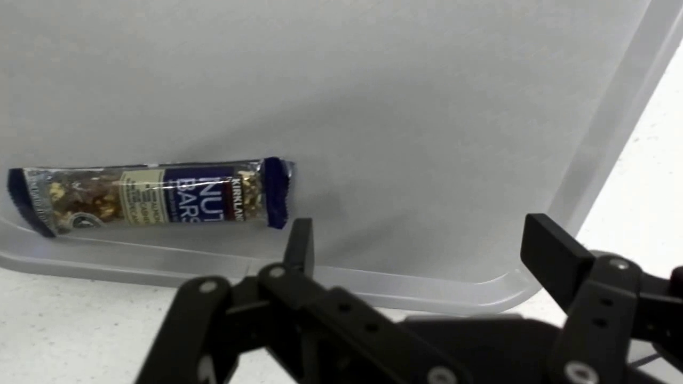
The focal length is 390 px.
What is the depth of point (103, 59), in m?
0.21
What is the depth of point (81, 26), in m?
0.20
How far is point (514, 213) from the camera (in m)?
0.29
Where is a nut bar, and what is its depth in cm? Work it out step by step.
Position in the image: (147, 198)
Edge pixels: (14, 204), (288, 192)
Span in pixels = sqrt((288 - 14)^2 + (204 - 192)^2) = 274 px
Physical span: about 16.0 cm
Distance = focal length * physical span / span in pixels = 390 * 16.0 / 274 = 22.8 cm
